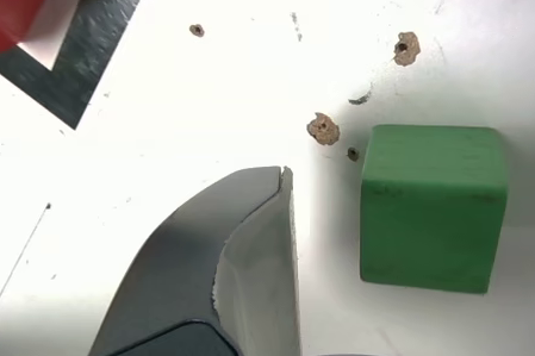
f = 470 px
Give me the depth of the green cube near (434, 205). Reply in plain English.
Along the camera's viewing axis, the green cube near (434, 205) is 13.2 cm out.
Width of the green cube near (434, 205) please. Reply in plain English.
In reality, the green cube near (434, 205) is 4.0 cm wide.
